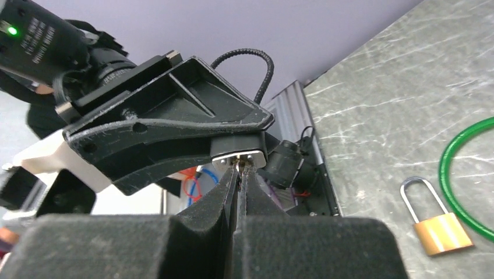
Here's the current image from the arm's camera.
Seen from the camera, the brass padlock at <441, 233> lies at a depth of 34.4 centimeters.
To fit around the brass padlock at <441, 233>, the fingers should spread 5.2 centimeters.
